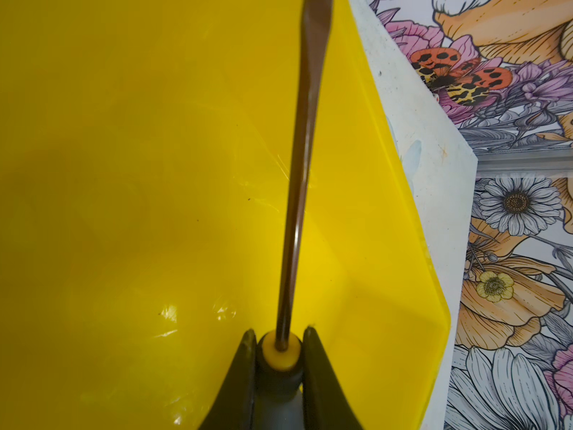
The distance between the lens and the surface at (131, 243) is 10 cm.
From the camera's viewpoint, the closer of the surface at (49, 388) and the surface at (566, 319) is the surface at (49, 388).
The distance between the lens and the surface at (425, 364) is 16 cm.
